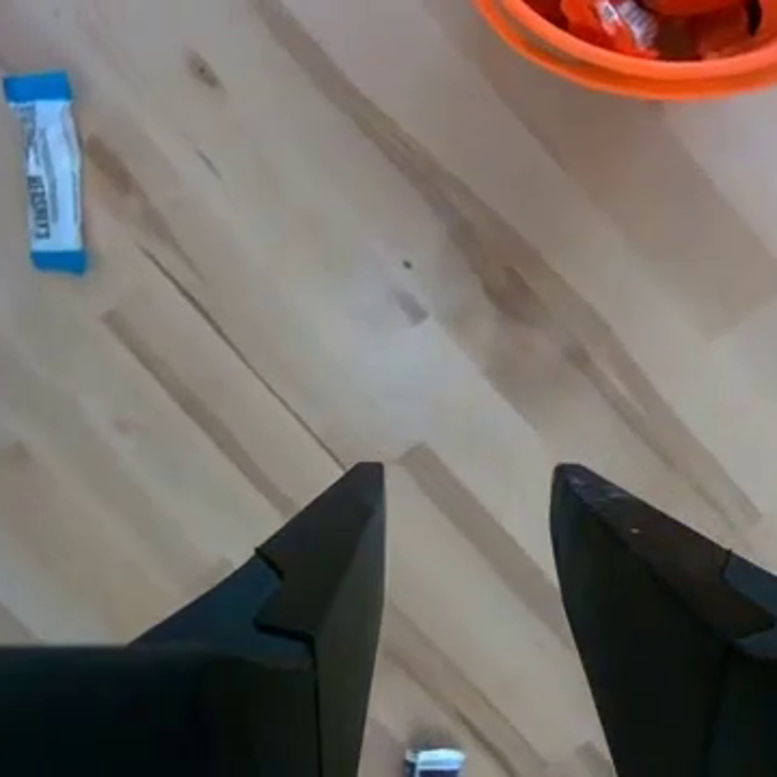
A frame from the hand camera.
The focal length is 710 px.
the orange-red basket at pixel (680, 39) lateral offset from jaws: right: 7.4 cm
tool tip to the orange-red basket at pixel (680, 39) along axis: 15.6 cm
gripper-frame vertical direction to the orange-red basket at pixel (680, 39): up
